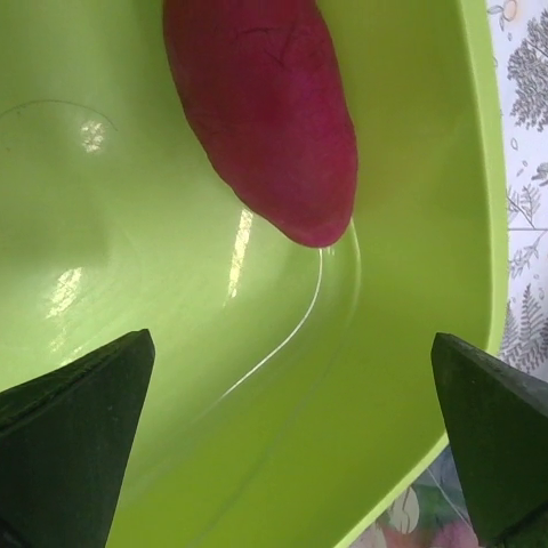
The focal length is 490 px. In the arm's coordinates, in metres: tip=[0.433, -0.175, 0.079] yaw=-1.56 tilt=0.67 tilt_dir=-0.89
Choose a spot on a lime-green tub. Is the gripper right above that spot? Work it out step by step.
Lime-green tub: at (30, 225)
Where the gripper would land: (209, 266)
Error right in the picture ≈ -0.059 m
Error up in the picture ≈ 0.030 m
Picture right, in the arm's axes = (cos(yaw), sin(yaw)) = (cos(-1.56), sin(-1.56)) = (0.011, -1.000)
Picture up, in the arm's axes = (-sin(yaw), cos(yaw)) = (1.000, 0.011)
Move = error right × picture right + error up × picture up = -0.059 × (0.011, -1.000) + 0.030 × (1.000, 0.011) = (0.029, 0.059) m
New position = tip + move = (0.433, -0.175) + (0.029, 0.059) = (0.462, -0.116) m
Length of the move = √(0.029² + 0.059²) = 0.066 m
Lined up (within 0.02 m)? 0.066 ≥ 0.02, so no
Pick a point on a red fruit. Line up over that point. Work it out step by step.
Red fruit: at (252, 59)
Where the gripper would land: (209, 266)
Error right in the picture ≈ -0.003 m
Error up in the picture ≈ 0.078 m
Picture right, in the arm's axes = (cos(yaw), sin(yaw)) = (cos(-1.56), sin(-1.56)) = (0.011, -1.000)
Picture up, in the arm's axes = (-sin(yaw), cos(yaw)) = (1.000, 0.011)
Move = error right × picture right + error up × picture up = -0.003 × (0.011, -1.000) + 0.078 × (1.000, 0.011) = (0.078, 0.004) m
New position = tip + move = (0.433, -0.175) + (0.078, 0.004) = (0.511, -0.171) m
Length of the move = √(0.078² + 0.004²) = 0.078 m
Lined up to begin with (within 0.02 m)? 0.078 ≥ 0.02, so no
